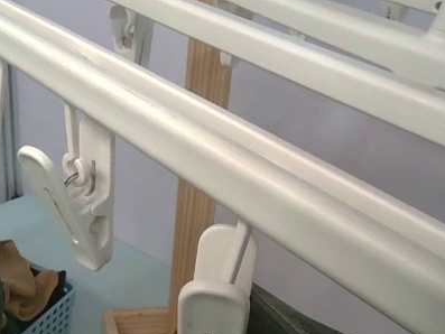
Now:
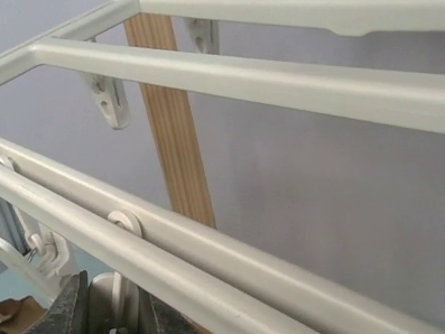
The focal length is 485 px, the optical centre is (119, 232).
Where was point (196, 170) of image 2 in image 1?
hidden
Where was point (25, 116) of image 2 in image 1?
hidden
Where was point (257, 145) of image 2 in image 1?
hidden
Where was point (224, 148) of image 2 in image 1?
hidden
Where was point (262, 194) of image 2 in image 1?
hidden
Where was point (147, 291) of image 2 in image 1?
moved
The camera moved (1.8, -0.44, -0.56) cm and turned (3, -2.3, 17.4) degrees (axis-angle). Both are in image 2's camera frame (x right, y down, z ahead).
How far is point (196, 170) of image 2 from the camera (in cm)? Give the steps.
Match in image 1: hidden, so can't triangulate
Depth ≈ 57.5 cm
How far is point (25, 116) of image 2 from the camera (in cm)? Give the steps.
Match in image 1: hidden, so can't triangulate
Depth ≈ 93.7 cm
